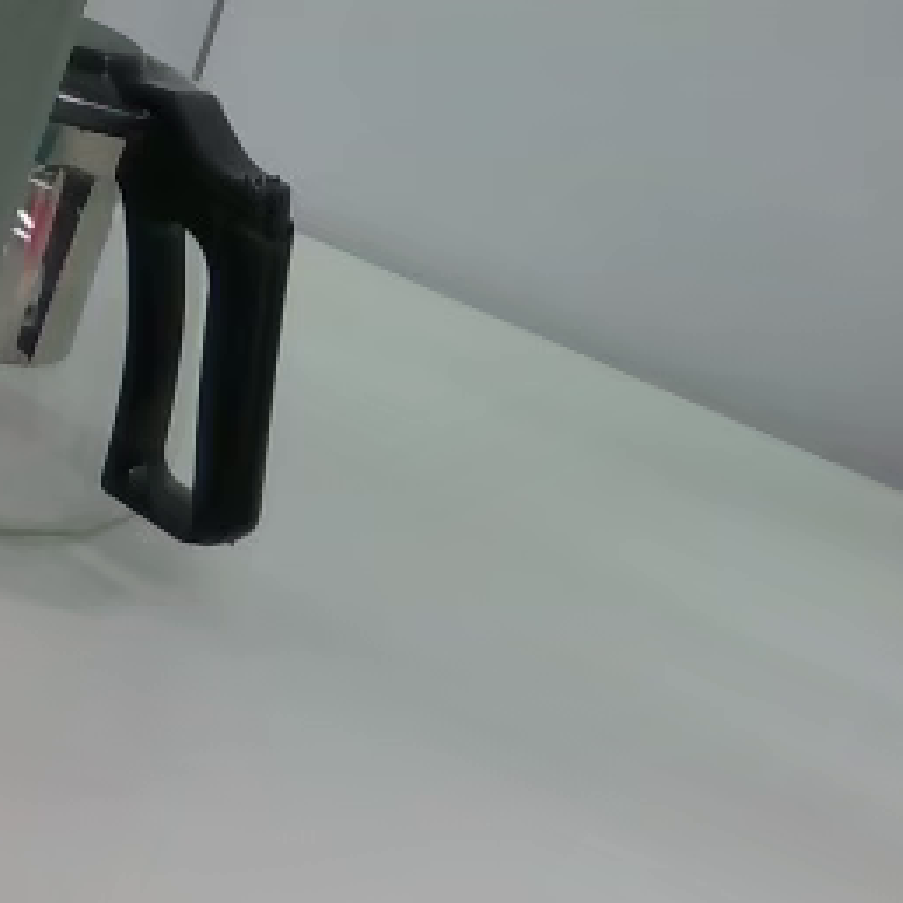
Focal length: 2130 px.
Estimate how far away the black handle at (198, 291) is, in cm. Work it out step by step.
True span ≈ 10.9 cm
Endpoints: (196, 544), (200, 89)
Apparent span = √((200 − 196)² + (544 − 89)²) = 455 px
Distance from the camera = focal length × true span / apparent span = 2130 × 10.9 / 455 = 51.0 cm
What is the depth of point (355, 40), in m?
0.912
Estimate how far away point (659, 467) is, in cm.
77.0
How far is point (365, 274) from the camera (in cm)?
88.7
